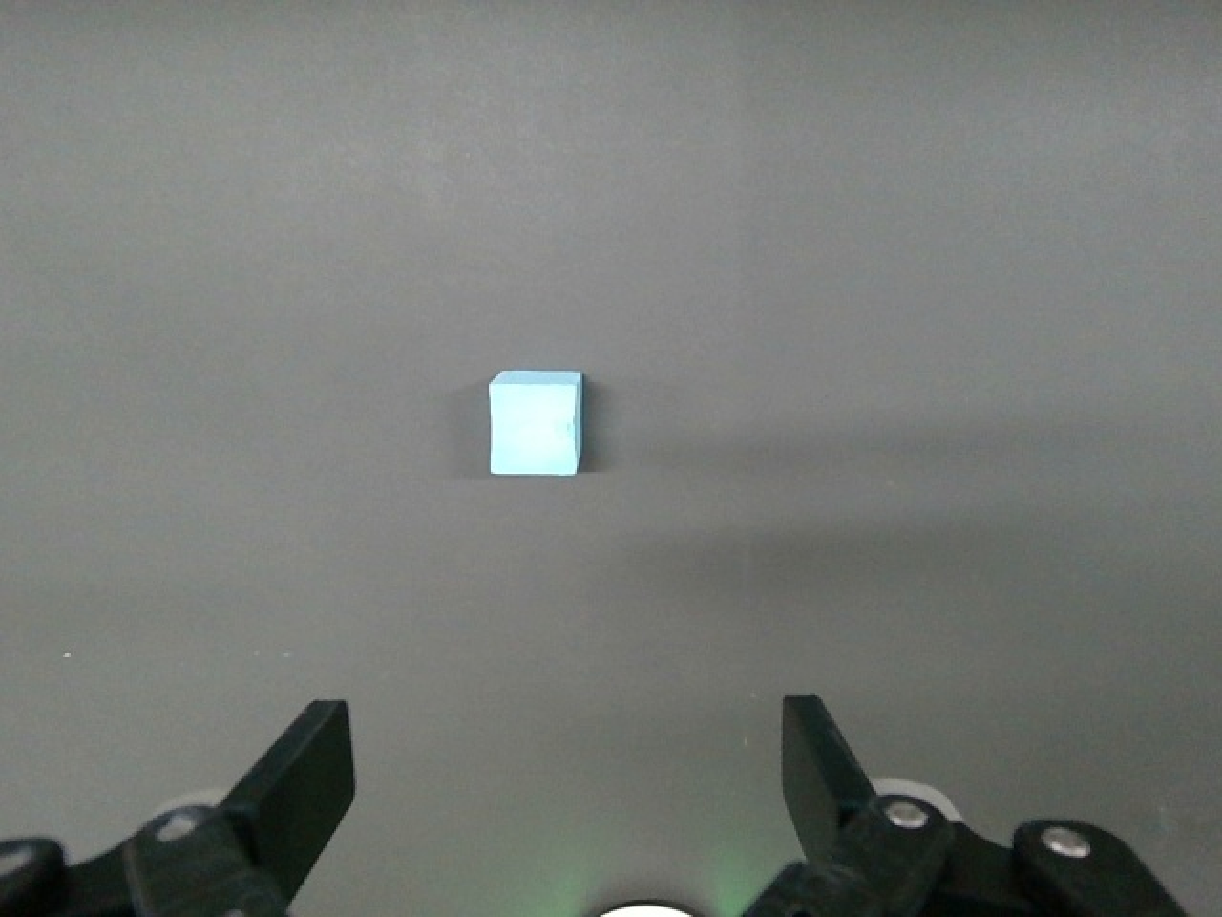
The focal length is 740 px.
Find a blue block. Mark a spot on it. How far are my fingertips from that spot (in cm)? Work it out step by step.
Where the fingertips would meet: pixel (570, 746), depth ≈ 16.4 cm
Blue block: pixel (537, 405), depth ≈ 49.1 cm
Forward = object depth − fingertip depth = 49.1 − 16.4 = 32.7 cm
Right of the fingertips ≈ -4.2 cm
Down from the fingertips ≈ -10.2 cm
Straight-line distance = √(forward² + right² + down²) = √(32.7² + (-4.2)² + (-10.2)²) = 34.5 cm
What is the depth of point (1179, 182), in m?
0.50
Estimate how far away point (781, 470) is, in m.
0.56
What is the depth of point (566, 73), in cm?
49.3
